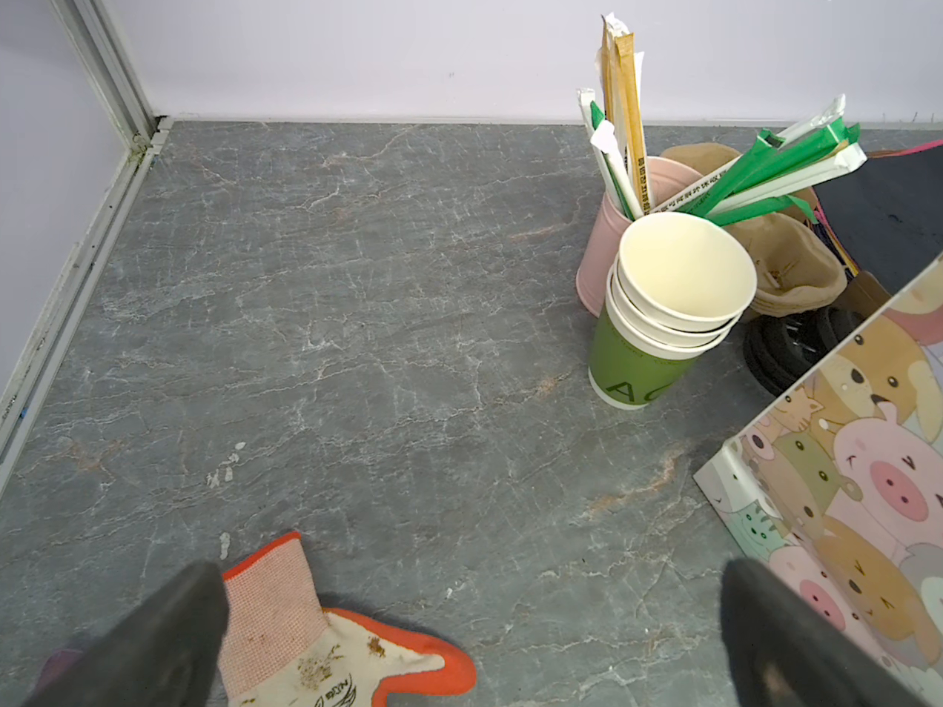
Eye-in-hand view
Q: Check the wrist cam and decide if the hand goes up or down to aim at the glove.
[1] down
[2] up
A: [1] down
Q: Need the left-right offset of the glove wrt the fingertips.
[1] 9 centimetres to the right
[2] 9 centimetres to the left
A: [2] 9 centimetres to the left
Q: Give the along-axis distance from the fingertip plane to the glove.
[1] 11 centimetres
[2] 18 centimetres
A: [1] 11 centimetres
